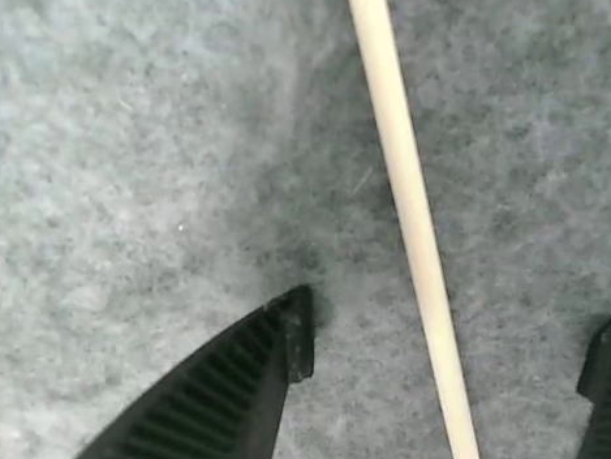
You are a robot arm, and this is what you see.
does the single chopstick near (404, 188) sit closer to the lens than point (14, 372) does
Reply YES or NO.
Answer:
YES
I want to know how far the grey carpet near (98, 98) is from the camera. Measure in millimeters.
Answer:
Around 108 millimeters.
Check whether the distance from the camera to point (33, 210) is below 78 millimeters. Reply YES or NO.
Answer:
NO
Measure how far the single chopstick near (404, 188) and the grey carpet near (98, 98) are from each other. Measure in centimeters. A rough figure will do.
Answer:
Roughly 6 centimeters.
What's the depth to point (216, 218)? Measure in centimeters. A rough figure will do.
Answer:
It's about 11 centimeters away.
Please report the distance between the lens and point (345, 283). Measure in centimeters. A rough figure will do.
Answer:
Point (345, 283) sits about 11 centimeters away.
